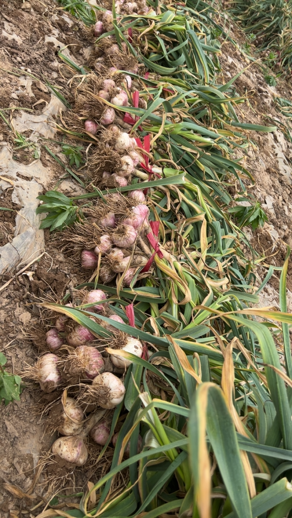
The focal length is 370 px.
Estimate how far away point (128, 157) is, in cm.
79.9
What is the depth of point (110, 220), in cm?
74.0
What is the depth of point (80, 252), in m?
0.737
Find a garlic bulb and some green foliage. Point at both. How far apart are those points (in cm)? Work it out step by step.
Garlic bulb: at (68, 416), depth ≈ 56.0 cm
Green foliage: at (57, 210), depth ≈ 74.3 cm
Difference across the image ≈ 34.0 cm
Depth difference = 74.3 - 56.0 = 18.3 cm
Distance = √(difference across the image² + depth difference²) = √(34.0² + 18.3²) = 38.6 cm
